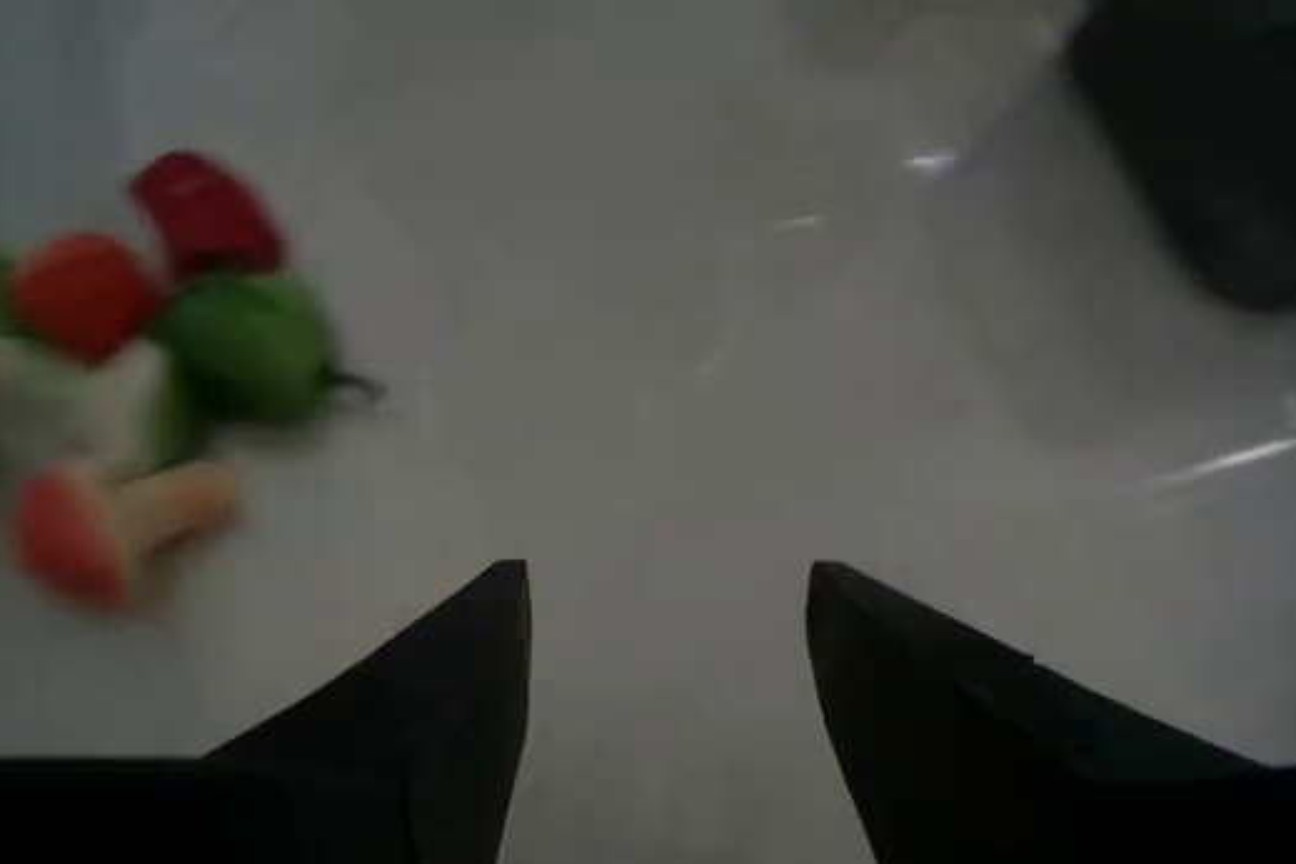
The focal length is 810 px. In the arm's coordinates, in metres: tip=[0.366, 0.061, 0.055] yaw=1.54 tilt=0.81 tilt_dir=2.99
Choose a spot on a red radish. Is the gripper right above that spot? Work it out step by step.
Red radish: pixel (86, 290)
Spot straight below the gripper: (613, 674)
Offset right in the image ≈ -0.109 m
Offset up in the image ≈ 0.067 m
Image right, in the arm's axes = (cos(yaw), sin(yaw)) = (cos(1.54), sin(1.54)) = (0.031, 1.000)
Image up, in the arm's axes = (-sin(yaw), cos(yaw)) = (-1.000, 0.031)
Move = offset right * image right + offset up * image up = -0.109 * (0.031, 1.000) + 0.067 * (-1.000, 0.031) = (-0.070, -0.107) m
Goal = tip + move = (0.366, 0.061) + (-0.070, -0.107) = (0.296, -0.046) m
Length of the move = sqrt((-0.070)^2 + (-0.107)^2) = 0.128 m
Lined up (within 0.02 m)? 0.128 >= 0.02, so no
